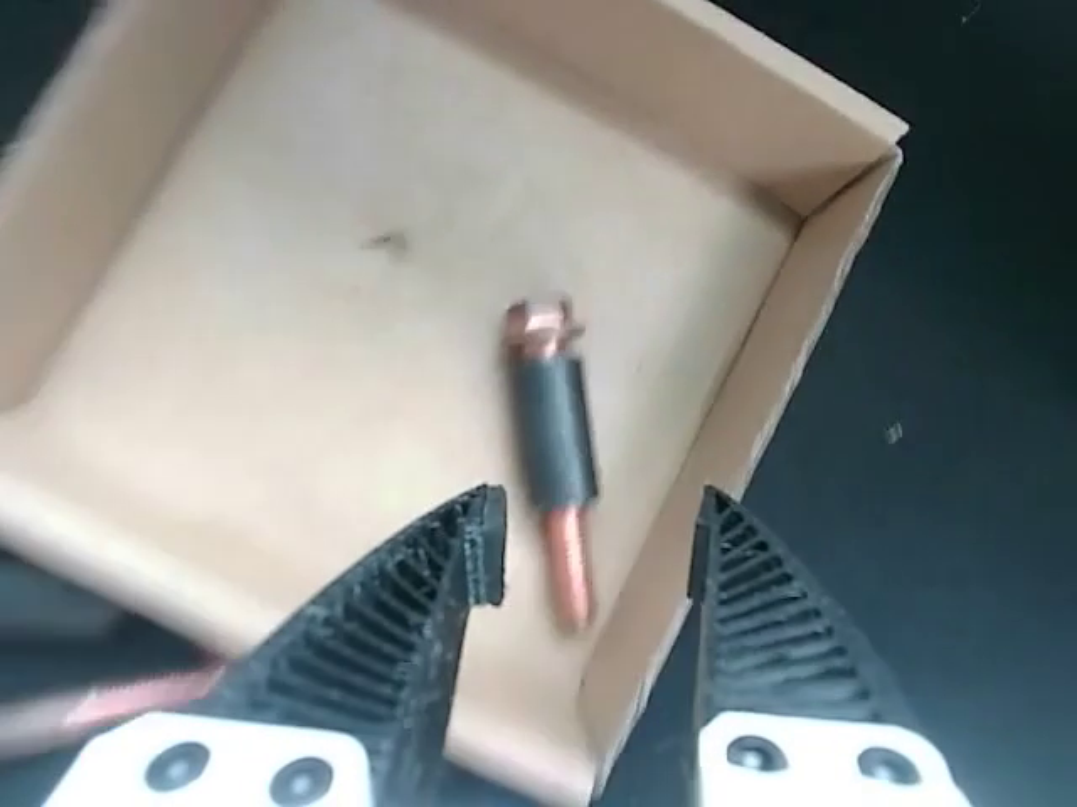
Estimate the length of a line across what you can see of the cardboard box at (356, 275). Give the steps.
Physical span ~ 15.9 cm
Edge pixels: (31, 121), (754, 464)
Span in pixels = sqrt((754 - 31)**2 + (464 - 121)**2) = 800 px
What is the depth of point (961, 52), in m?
0.215
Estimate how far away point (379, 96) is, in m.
0.194
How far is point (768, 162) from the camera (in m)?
0.192
